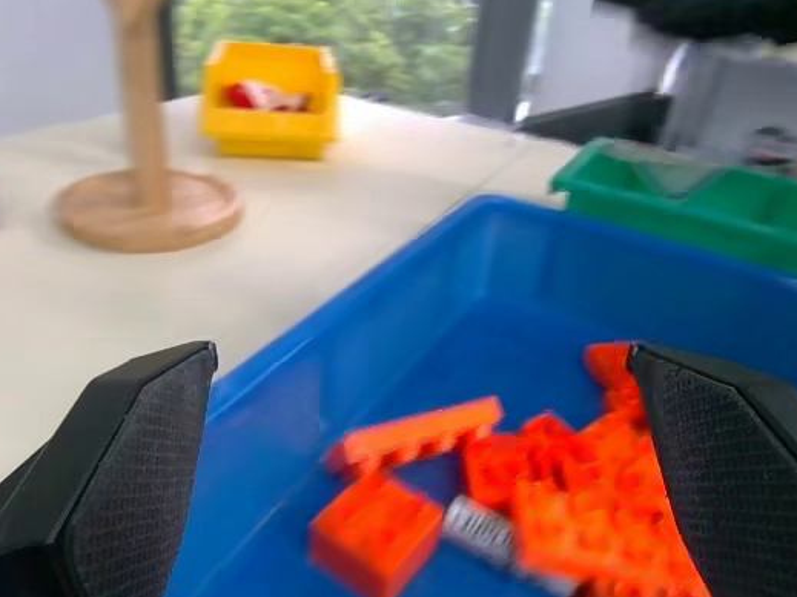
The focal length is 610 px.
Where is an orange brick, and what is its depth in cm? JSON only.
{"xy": [377, 534], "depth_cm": 19.0}
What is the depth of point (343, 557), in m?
0.19
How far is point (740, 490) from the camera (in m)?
0.07
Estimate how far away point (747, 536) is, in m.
0.07
